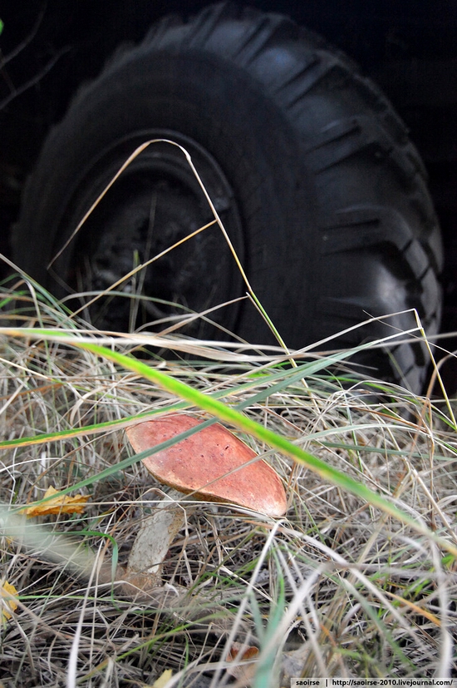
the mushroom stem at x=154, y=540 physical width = 1 inch
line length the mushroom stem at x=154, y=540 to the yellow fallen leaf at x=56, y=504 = 3 inches
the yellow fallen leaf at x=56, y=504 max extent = 2 inches
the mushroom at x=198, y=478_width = 4 inches
